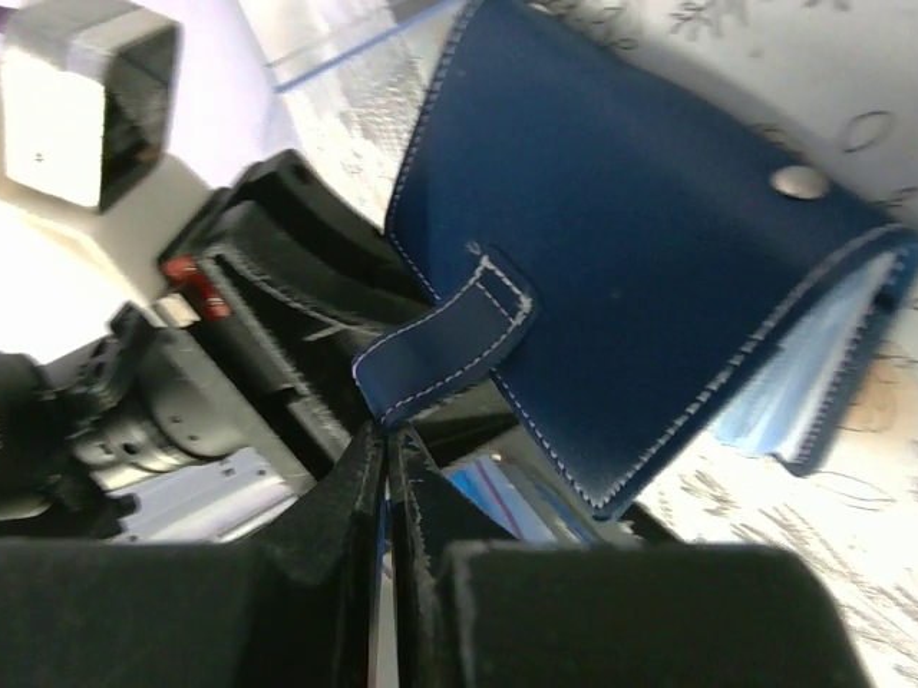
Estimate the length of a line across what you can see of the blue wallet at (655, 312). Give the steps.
True size ≈ 11.5 cm
Edge pixels: (396, 184), (847, 408)
Size in pixels = √((847 − 396)² + (408 − 184)²) = 504 px
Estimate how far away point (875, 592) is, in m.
0.137
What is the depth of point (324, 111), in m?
0.481
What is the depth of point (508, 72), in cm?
13.4
